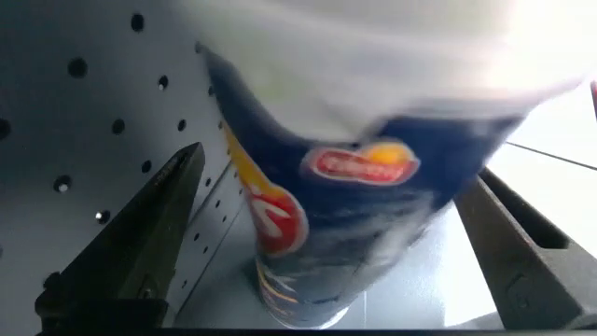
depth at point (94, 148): 105mm
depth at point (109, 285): 67mm
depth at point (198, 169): 116mm
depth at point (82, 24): 89mm
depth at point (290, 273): 113mm
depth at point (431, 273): 228mm
